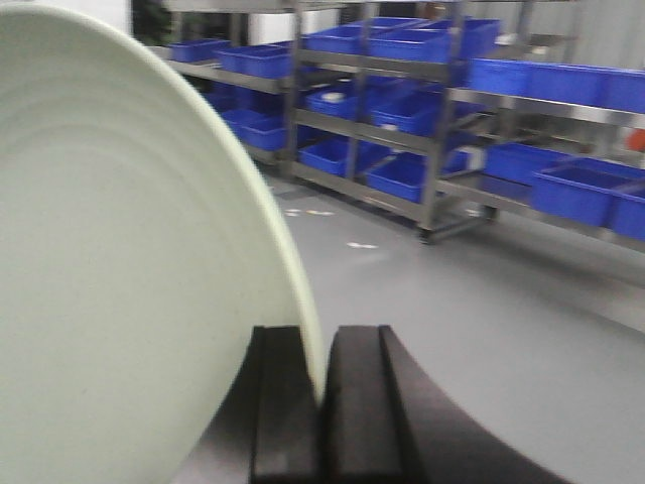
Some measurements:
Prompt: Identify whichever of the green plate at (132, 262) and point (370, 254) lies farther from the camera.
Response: Farther: point (370, 254)

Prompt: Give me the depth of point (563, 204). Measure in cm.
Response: Point (563, 204) sits about 206.9 centimeters away.

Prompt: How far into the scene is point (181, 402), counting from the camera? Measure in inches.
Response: 6.2 inches.

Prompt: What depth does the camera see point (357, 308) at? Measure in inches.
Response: Looks like 82.9 inches.

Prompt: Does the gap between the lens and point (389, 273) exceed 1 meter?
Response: yep

